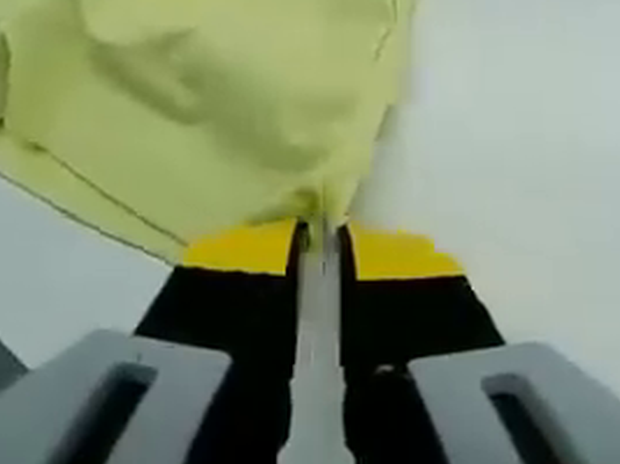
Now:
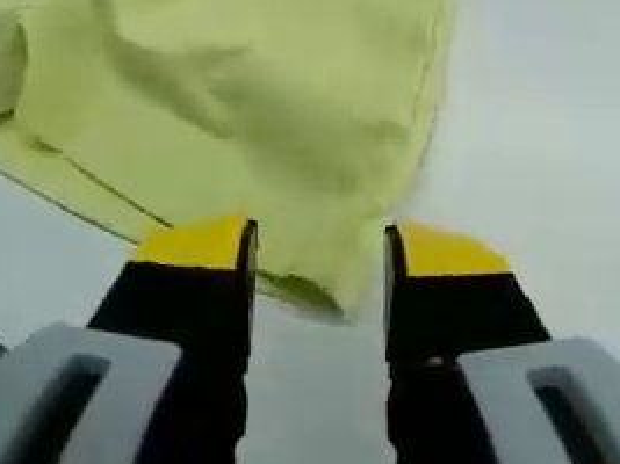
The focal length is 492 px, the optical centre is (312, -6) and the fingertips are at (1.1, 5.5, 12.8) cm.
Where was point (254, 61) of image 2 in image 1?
[205, 42]
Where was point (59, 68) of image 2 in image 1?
[39, 69]
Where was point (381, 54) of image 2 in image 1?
[341, 26]
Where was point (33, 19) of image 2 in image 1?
[13, 25]
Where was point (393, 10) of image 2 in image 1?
out of view
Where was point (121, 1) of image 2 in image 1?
out of view
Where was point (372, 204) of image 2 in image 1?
[331, 180]
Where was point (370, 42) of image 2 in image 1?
[330, 14]
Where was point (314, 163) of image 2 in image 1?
[274, 143]
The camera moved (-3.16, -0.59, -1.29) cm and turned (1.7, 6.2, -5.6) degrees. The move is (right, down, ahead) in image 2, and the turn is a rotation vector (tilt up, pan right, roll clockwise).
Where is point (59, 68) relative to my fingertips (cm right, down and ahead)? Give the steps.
In image 1: (39, 69)
Lens distortion: too large to triangulate
Estimated depth: about 19.5 cm
Right of the camera: about -11.2 cm
Down from the camera: about 3.3 cm
Offset = (right, down, depth) - fingertips = (-11.2, 3.3, 19.5) - (1.1, 5.5, 12.8) = (-12.3, -2.2, 6.7) cm
Would the fingertips close on that exact spot? no
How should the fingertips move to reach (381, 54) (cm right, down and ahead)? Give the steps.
In image 1: (341, 26)
Lens distortion: small
Corrected for the turn = (341, 26) rotated by (-1.7, -6.2, 5.6) degrees = (284, 41)
Parallax in x = 284 - 381 = -97 px
Pixels from centre = 284 - 312 = -28 px
Depth = (focal length * move right - pixels from centre * move ahead) / parallax = (492 * (-3.16) - (-28) * (-1.29)) / (-97) = (-1554.72 - 36.12) / (-97) = -1590.84 / (-97) = 16.4 cm
Right of the camera = (x - centre x) * depth / focal length = (381 - 312) * 16.4 / 492 = 2.3 cm
Down from the camera = (y - centre y) * depth / focal length = (54 - (-6)) * 16.4 / 492 = 2.0 cm
Offset = (right, down, depth) - fingertips = (2.3, 2.0, 16.4) - (1.1, 5.5, 12.8) = (1.2, -3.5, 3.6) cm
Would the fingertips close on that exact spot? no
